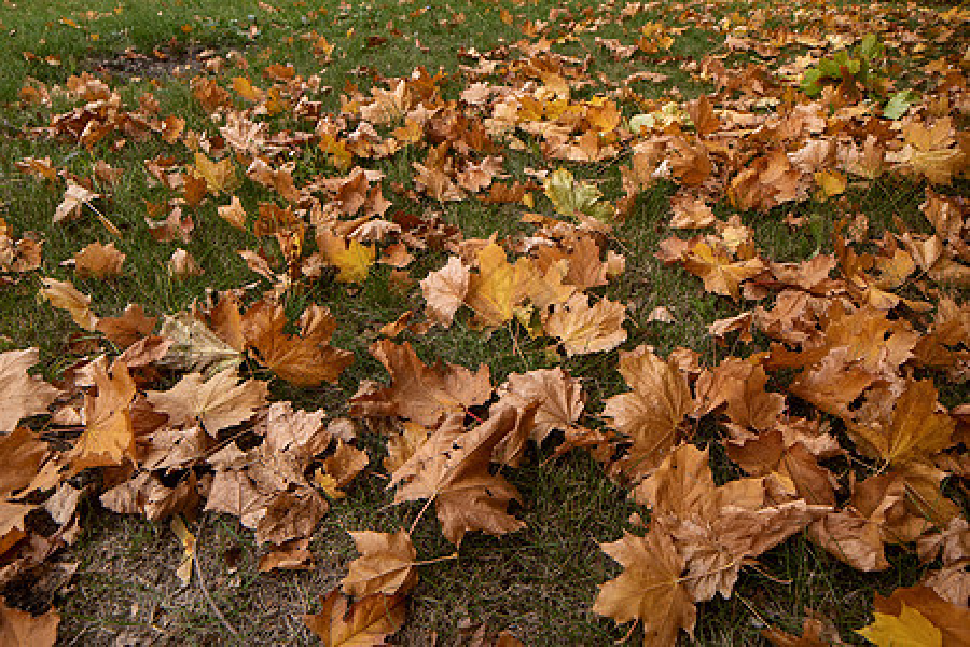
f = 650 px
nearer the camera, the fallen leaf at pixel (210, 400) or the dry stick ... the dry stick
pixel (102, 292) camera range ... 92.3 cm
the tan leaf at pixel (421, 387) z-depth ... 73.6 cm
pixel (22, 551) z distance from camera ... 60.3 cm
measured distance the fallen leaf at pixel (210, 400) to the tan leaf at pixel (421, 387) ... 23.4 cm
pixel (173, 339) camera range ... 78.3 cm
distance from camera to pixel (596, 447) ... 69.5 cm
